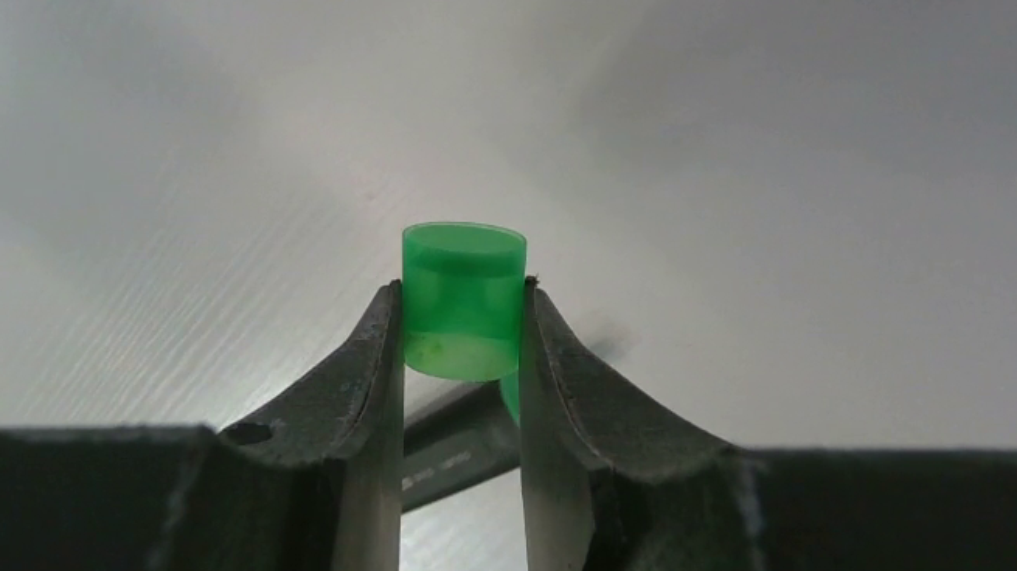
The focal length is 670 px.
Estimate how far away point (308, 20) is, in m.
0.190
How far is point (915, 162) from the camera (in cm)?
15.8
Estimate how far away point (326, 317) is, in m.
0.218
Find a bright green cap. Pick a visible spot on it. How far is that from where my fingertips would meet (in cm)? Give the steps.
Where the fingertips would meet: pixel (467, 298), depth ≈ 14.9 cm
Bright green cap: pixel (461, 280), depth ≈ 13.4 cm
Ahead = object depth - fingertip depth = 13.4 - 14.9 = -1.5 cm
Right of the fingertips ≈ -0.1 cm
Down from the fingertips ≈ -0.5 cm
Straight-line distance = sqrt(ahead^2 + right^2 + down^2) = sqrt((-1.5)^2 + (-0.1)^2 + (-0.5)^2) = 1.6 cm
